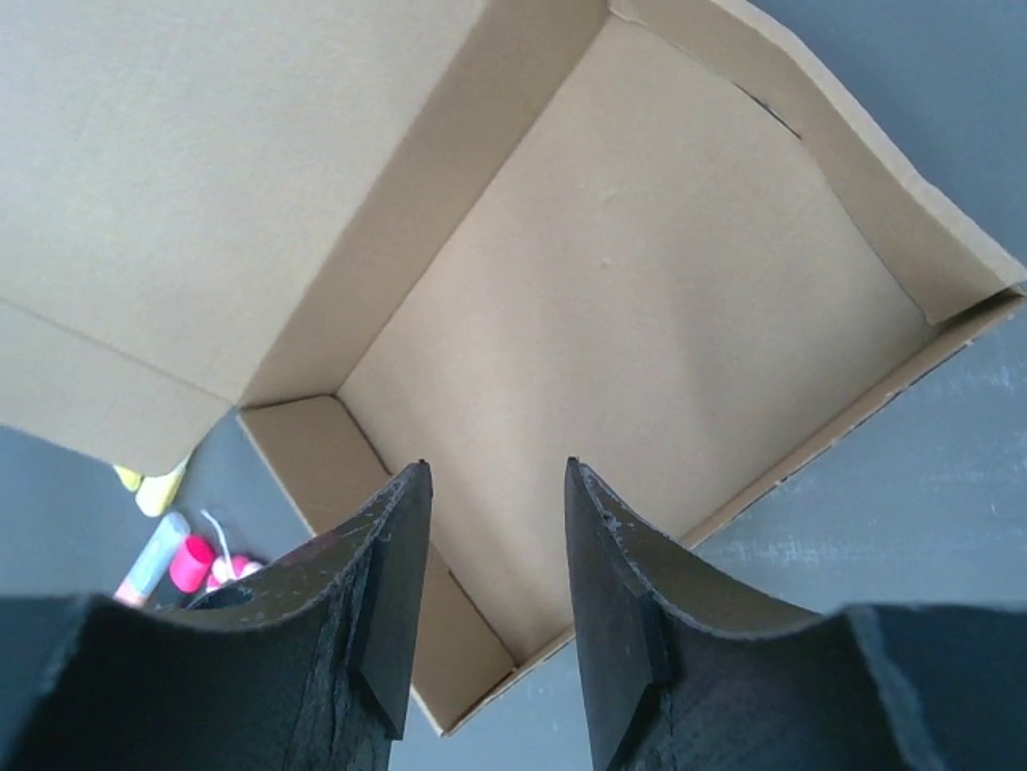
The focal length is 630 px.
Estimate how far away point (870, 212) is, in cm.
20.6
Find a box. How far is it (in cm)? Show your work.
Location: (633, 248)
Opposite edges: (292, 500), (786, 31)
Size in pixels = sqrt((786 - 292)**2 + (500 - 31)**2) = 681 px
Real size ~ 27.1 cm
Depth = focal length * real size / size in pixels = 630 * 27.1 / 681 = 25.1 cm
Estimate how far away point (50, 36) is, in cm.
22.1
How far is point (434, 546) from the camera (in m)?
0.334
